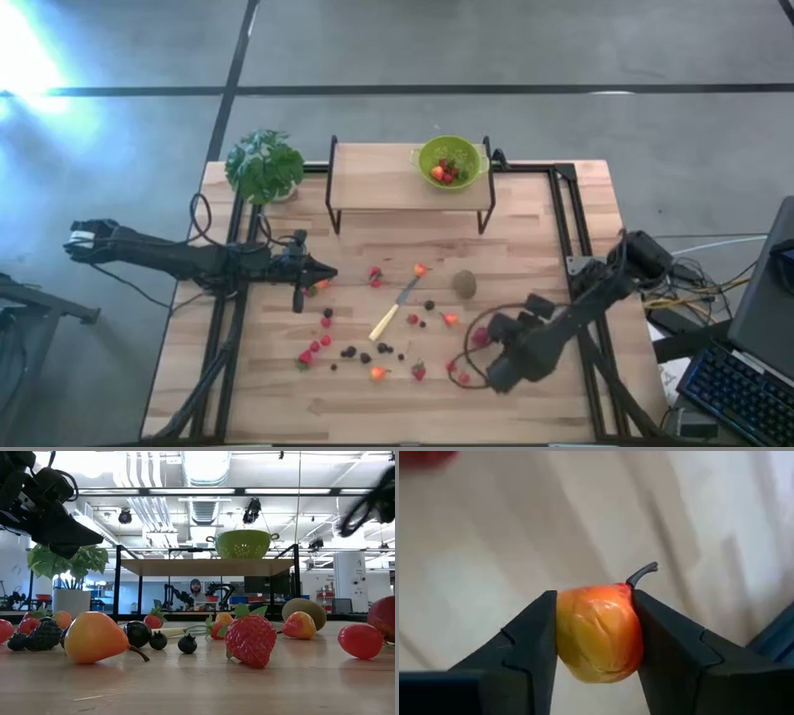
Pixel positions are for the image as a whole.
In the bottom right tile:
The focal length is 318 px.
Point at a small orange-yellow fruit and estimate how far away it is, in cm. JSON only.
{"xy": [594, 634], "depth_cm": 8.4}
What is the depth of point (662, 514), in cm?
17.4
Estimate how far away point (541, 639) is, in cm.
7.0
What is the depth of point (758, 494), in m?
0.20
